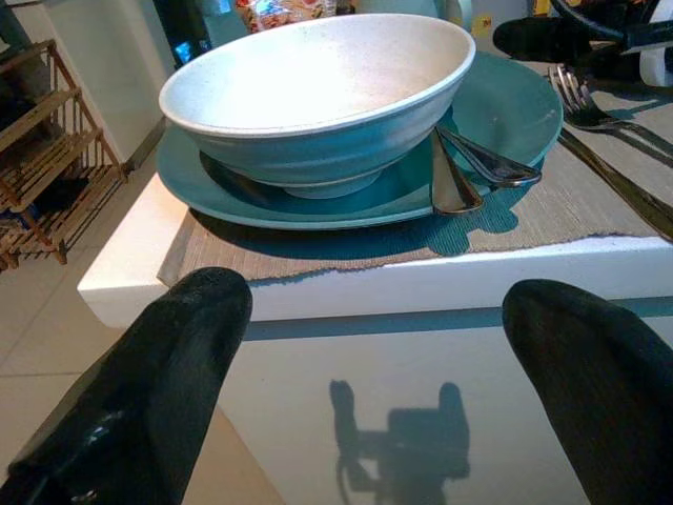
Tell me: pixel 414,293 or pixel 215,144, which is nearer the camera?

The nearer one is pixel 215,144.

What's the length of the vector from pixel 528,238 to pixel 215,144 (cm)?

About 14.8 centimetres, straight-line.

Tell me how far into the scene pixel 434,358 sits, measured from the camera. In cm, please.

Around 27.6 centimetres.

